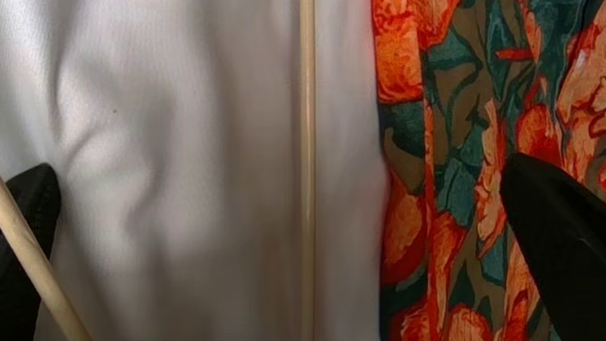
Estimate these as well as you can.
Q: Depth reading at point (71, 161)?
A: about 10.9 centimetres
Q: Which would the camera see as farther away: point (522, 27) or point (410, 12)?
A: point (522, 27)
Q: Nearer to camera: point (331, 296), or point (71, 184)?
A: point (71, 184)
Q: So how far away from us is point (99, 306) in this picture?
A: about 11.4 centimetres
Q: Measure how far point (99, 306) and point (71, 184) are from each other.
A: about 2.6 centimetres
